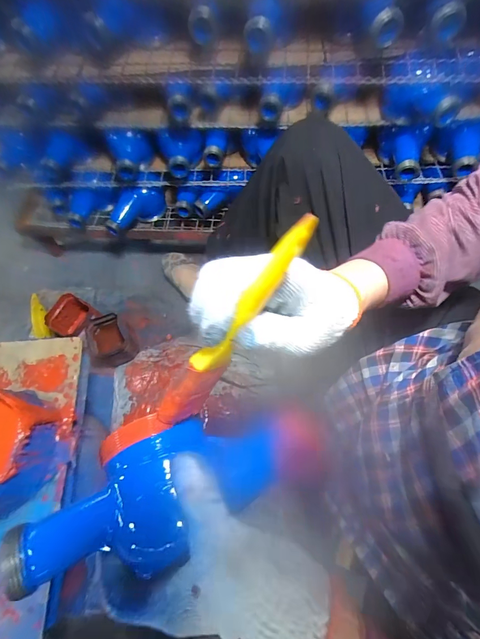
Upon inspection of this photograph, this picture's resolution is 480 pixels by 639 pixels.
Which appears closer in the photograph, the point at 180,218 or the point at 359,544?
the point at 359,544

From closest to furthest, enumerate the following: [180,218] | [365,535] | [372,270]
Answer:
[372,270]
[365,535]
[180,218]

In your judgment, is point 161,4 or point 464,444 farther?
point 161,4

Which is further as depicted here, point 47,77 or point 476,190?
point 47,77

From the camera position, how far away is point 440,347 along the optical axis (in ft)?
1.148

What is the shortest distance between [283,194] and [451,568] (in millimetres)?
404

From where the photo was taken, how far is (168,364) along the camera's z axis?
72.1cm

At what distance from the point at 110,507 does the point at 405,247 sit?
31.9cm

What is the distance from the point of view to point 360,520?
1.184 ft

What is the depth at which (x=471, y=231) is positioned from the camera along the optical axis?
0.961 ft

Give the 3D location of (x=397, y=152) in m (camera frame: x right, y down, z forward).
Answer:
(0.301, -0.319, 0.622)

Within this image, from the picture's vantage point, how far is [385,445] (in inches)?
13.21

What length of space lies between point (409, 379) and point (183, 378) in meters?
0.260

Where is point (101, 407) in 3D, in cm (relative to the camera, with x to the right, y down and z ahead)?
(-29.5, 18.8, 69.3)

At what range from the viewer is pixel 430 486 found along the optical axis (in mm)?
277

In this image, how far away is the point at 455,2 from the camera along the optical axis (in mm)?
379

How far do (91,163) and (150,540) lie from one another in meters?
0.745

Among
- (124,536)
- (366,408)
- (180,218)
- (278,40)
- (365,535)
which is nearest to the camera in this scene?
(124,536)

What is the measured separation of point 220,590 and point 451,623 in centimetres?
22.9

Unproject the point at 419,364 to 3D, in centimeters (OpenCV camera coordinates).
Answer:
(19.4, 4.8, 35.1)

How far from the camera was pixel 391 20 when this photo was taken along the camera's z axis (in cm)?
39.0

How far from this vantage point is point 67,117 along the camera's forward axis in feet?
1.857

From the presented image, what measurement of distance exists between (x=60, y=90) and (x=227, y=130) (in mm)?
279
